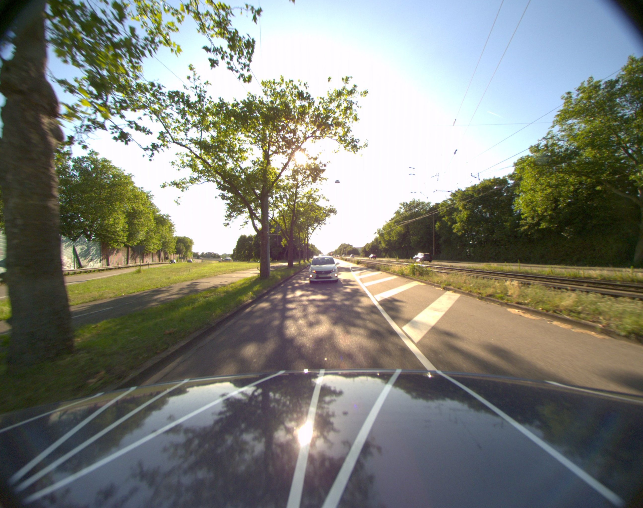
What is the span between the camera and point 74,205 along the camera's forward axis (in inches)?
1260

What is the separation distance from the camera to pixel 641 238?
807 inches

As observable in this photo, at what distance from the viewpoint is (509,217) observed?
111ft

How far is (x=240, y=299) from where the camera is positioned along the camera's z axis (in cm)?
776

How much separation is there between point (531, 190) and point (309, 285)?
91.6ft

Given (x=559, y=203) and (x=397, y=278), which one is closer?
(x=397, y=278)

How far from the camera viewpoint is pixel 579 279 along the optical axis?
1136 cm

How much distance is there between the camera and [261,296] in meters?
8.80

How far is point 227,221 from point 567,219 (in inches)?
1442

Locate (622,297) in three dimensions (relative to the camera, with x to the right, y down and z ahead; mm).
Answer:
(9696, 1326, 7298)

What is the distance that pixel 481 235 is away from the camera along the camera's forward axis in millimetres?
38923

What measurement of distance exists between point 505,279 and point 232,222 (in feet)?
75.0

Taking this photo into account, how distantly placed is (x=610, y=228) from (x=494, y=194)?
1666cm

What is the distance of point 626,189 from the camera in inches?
1019

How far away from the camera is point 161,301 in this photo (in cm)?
963

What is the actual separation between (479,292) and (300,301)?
616 cm

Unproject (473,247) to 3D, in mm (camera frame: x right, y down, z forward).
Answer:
(27707, -1602, 41401)

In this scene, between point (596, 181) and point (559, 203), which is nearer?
point (596, 181)

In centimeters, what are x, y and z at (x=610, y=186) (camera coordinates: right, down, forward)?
(2797, -678, 2191)

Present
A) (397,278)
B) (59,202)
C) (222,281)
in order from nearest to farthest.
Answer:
(397,278) → (222,281) → (59,202)

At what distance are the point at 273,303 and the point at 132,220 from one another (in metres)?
53.3

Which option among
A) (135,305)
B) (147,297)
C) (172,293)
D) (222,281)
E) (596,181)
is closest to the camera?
(135,305)

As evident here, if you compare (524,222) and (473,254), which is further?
(473,254)
